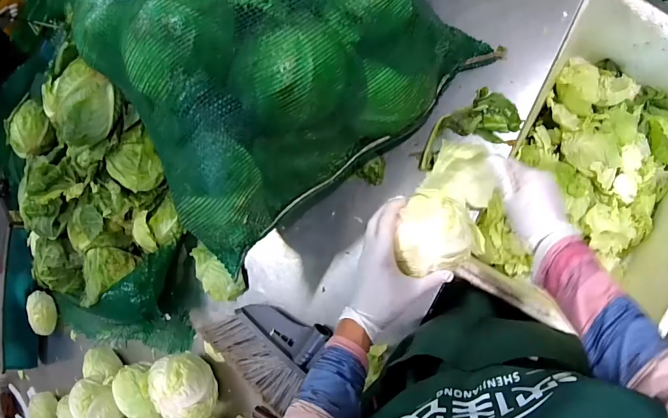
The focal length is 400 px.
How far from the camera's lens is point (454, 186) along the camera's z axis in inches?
20.80

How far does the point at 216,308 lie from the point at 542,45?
0.70 m

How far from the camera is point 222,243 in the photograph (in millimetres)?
501

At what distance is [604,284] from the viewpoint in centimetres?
31.7

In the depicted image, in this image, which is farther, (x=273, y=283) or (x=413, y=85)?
(x=273, y=283)

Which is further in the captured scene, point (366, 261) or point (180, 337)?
point (180, 337)

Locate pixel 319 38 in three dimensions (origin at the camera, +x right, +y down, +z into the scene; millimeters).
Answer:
(-22, -178, 398)

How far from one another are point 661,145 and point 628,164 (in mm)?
95

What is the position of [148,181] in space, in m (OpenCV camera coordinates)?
(-0.343, -0.050, 0.673)

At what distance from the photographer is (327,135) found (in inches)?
19.23

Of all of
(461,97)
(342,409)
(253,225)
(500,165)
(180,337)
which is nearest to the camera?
(342,409)

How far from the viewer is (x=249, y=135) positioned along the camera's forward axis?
437 millimetres

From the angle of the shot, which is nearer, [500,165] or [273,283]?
[500,165]

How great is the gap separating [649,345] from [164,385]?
0.66 meters

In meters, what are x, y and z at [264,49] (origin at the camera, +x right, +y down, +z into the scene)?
(-0.078, -0.160, 0.384)

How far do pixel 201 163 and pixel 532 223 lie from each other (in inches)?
14.69

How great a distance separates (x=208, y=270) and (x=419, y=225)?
1.340ft

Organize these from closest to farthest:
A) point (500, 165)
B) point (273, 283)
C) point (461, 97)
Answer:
point (500, 165)
point (461, 97)
point (273, 283)

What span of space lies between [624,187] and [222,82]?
0.83 metres

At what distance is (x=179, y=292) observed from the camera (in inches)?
28.38

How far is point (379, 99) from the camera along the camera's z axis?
468 mm

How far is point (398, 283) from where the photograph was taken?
443 mm

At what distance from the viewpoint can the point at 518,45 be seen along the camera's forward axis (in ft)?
1.75
